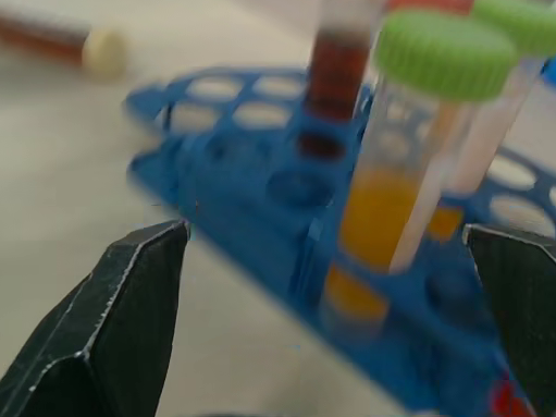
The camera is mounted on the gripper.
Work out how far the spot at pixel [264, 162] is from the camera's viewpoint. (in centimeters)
Approximately 17.5 centimeters.
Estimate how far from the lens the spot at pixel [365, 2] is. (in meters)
Approximately 0.166 meters.
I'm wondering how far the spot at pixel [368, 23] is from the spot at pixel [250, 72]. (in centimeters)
Approximately 8.2 centimeters.
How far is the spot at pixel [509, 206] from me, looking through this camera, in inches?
Approximately 8.0 inches.
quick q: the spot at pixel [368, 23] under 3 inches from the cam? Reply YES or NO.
NO.
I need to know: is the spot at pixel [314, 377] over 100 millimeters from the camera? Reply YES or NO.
YES.
